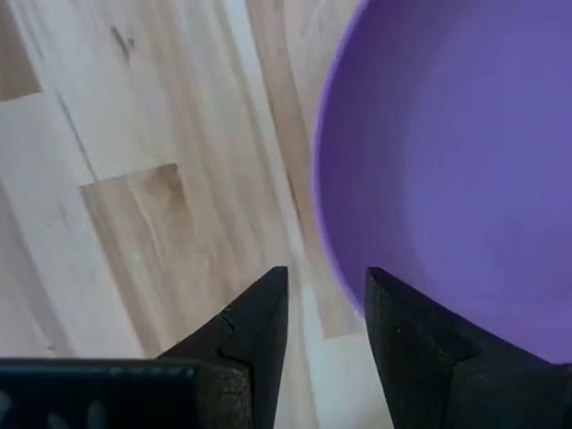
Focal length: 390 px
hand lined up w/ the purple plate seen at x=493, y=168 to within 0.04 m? no
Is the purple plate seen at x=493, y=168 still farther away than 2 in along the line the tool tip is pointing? yes
